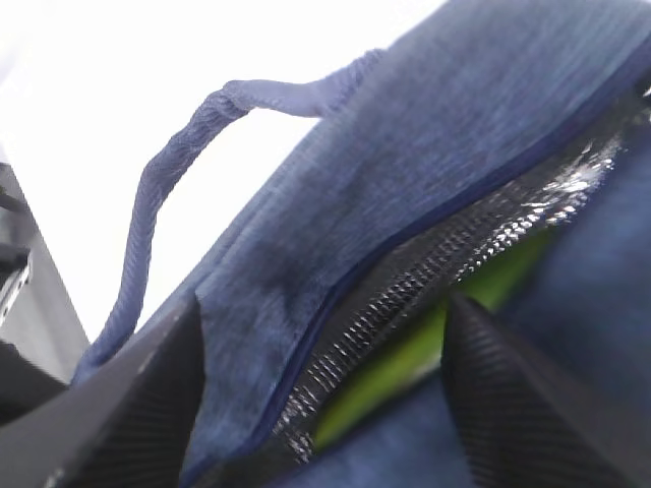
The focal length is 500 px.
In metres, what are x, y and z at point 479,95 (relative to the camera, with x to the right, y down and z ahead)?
(0.038, -0.033, 0.126)

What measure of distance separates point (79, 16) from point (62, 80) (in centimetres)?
6.7

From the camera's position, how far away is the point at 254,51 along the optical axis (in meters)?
0.389

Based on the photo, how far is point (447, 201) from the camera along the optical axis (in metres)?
0.142

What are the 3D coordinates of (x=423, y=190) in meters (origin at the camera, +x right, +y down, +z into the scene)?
(0.027, -0.010, 0.139)

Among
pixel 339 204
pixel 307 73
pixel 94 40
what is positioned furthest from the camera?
pixel 94 40

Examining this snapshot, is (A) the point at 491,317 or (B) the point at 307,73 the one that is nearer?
(A) the point at 491,317

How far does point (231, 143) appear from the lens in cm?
38.7

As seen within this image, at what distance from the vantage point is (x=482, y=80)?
124 millimetres

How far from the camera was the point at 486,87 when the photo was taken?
0.125 meters

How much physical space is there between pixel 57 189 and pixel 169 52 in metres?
0.173

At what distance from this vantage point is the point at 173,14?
1.439ft

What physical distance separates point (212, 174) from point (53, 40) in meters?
0.278

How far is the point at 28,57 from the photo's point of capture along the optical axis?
540mm

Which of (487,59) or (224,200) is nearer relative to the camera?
(487,59)

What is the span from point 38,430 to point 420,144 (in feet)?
0.334

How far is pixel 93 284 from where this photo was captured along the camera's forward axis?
43.6 centimetres
